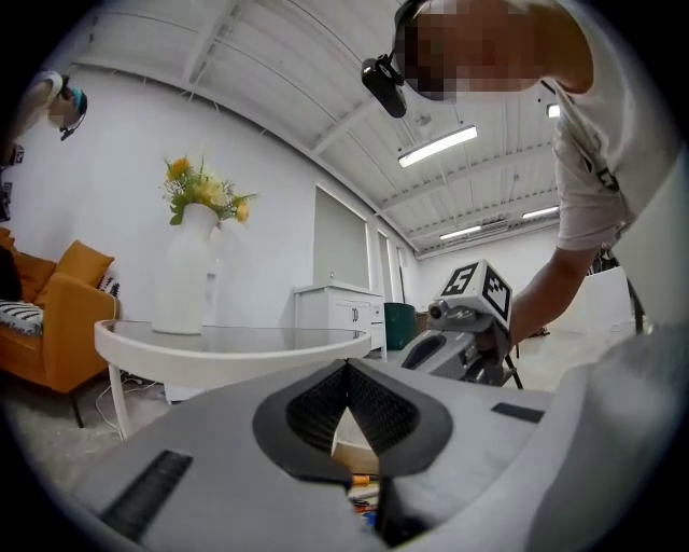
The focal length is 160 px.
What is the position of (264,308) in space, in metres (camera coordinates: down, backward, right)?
(0.293, -1.347, -0.719)

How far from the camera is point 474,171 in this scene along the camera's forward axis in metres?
2.239

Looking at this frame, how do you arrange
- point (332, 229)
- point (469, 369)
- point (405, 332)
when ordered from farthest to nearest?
point (332, 229), point (405, 332), point (469, 369)

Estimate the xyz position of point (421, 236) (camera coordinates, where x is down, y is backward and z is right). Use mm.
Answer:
(-1183, -4560, 2294)

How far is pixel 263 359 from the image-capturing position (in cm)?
12.4

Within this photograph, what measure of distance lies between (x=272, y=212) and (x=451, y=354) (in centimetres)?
187.9

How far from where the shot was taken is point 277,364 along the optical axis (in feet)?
0.427

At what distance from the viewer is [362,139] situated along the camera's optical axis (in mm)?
2025

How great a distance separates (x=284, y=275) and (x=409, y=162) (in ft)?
7.700

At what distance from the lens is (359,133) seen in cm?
192.4

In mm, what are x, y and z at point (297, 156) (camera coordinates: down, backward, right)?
(-1779, -2063, -708)

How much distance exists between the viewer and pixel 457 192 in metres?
3.017

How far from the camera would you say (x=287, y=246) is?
5.544ft

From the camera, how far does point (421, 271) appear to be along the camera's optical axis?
215.45 inches

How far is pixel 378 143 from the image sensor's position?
208.8 cm

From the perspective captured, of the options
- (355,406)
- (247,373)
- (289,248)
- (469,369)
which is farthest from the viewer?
(289,248)

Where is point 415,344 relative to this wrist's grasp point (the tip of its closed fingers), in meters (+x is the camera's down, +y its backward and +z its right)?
(0.036, -0.083, 0.083)

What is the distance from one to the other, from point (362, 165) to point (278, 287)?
244.6 centimetres

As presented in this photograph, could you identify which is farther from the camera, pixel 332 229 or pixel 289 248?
pixel 332 229

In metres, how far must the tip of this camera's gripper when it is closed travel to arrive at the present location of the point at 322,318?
1.251

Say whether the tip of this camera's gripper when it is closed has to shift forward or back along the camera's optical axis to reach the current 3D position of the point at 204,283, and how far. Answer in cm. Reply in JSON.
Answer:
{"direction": "forward", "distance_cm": 14.4}

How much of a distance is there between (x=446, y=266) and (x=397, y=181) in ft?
11.646

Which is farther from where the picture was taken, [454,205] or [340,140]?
[454,205]

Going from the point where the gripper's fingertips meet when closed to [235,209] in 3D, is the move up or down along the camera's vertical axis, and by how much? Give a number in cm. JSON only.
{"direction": "up", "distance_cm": 20.2}

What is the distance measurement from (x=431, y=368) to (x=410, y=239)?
16.806 ft

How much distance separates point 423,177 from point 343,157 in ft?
5.236

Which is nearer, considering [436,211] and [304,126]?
[304,126]
